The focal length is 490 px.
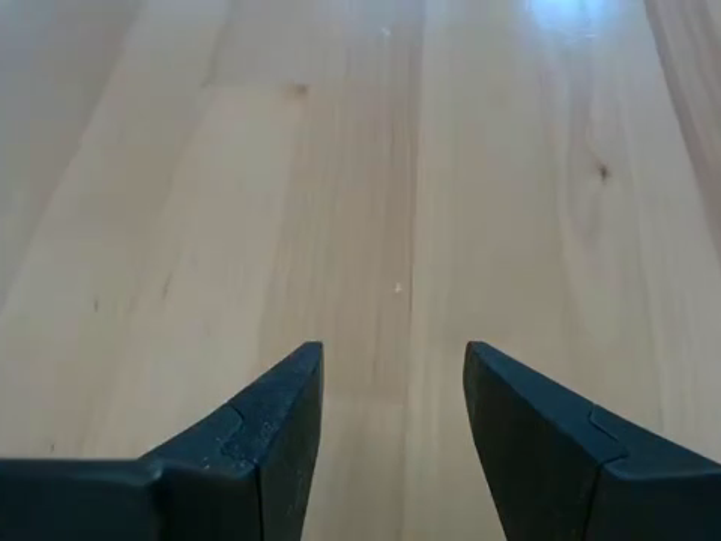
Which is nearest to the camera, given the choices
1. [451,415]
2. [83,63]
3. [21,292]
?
[451,415]

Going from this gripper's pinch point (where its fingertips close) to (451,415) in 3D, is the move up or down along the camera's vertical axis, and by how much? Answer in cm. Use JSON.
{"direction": "down", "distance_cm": 2.0}

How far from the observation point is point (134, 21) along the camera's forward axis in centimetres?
23.6

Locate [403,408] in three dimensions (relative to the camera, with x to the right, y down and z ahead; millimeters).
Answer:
(12, 39, 138)

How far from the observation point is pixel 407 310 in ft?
0.499

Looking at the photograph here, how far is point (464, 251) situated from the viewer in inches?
6.32

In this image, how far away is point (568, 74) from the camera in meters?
0.196

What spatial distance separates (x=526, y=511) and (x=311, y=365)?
4.3 cm

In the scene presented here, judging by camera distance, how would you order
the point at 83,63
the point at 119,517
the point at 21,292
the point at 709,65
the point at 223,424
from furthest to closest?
1. the point at 83,63
2. the point at 709,65
3. the point at 21,292
4. the point at 223,424
5. the point at 119,517

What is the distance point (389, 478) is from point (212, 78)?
17.8 centimetres

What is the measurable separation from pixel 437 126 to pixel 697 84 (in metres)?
0.100

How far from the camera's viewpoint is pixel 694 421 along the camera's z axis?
131 millimetres

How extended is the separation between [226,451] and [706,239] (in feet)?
0.533

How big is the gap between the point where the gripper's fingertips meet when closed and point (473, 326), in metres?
0.047

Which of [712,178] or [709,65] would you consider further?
[709,65]

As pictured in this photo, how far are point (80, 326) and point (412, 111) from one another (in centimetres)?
14.3

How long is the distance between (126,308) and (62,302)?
2.5 centimetres

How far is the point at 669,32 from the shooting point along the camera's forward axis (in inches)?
7.97

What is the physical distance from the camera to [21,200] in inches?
7.35

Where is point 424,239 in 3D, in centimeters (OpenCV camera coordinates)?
(2.1, -1.0, 16.4)

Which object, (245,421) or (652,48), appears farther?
(652,48)

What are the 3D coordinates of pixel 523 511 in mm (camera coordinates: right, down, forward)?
(26, 39, 79)

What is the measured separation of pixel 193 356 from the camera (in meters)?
0.150

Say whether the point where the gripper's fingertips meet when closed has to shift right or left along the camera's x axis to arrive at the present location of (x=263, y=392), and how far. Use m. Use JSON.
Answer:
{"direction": "left", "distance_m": 0.023}

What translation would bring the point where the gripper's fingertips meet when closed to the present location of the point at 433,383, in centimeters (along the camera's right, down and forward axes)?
(1.4, 1.2, 3.1)

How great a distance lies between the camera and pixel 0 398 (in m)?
0.148

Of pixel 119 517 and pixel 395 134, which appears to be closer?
pixel 119 517
